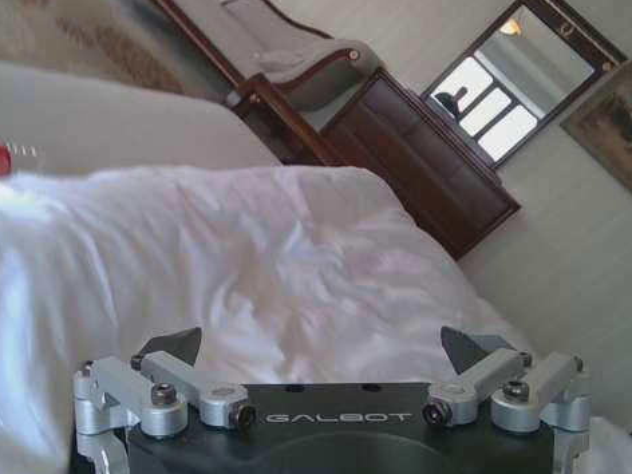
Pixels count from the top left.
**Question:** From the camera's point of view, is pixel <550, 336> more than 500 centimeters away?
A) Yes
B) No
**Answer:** B)

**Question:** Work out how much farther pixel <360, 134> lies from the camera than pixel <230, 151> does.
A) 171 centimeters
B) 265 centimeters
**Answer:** A)

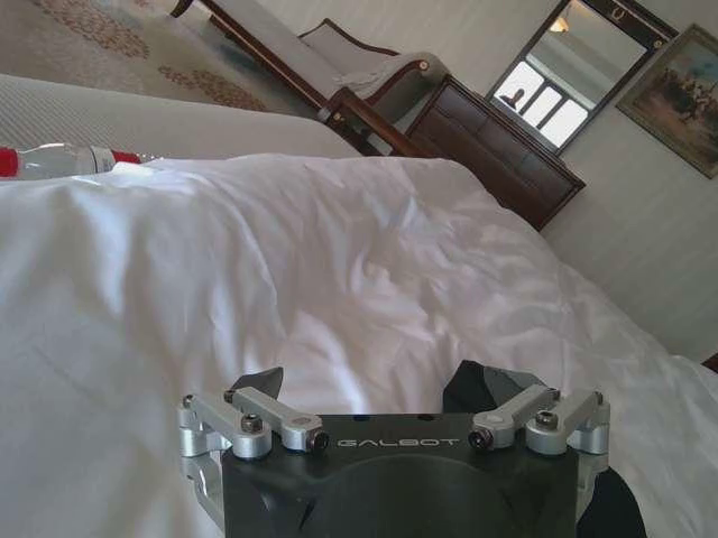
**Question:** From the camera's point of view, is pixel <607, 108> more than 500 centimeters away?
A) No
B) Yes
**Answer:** A)

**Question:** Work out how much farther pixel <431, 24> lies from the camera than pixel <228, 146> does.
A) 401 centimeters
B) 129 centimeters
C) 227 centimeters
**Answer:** C)

